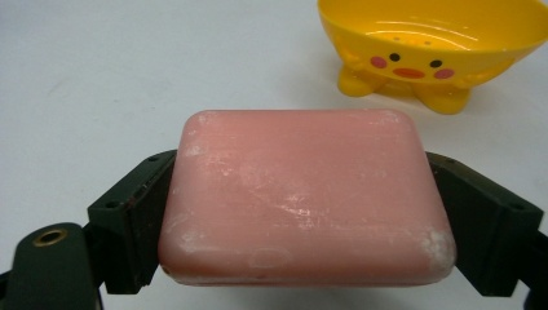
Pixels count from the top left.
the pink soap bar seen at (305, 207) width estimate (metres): 0.049
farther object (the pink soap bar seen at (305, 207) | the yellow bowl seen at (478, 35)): yellow bowl
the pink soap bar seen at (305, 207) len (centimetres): 7.1
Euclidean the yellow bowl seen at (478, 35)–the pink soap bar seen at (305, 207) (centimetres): 18.7
